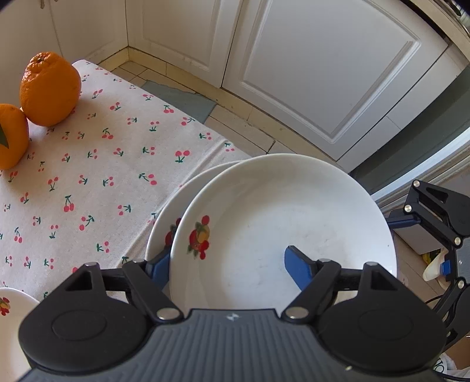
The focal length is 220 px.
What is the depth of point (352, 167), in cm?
82.3
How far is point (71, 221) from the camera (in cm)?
16.3
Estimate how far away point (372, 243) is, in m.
0.156
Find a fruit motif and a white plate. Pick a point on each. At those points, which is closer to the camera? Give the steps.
Fruit motif: pixel (199, 235), depth ~ 14.2 cm
White plate: pixel (273, 202), depth ~ 16.5 cm
Compare the depths: 14.2 < 16.5
Closer: fruit motif
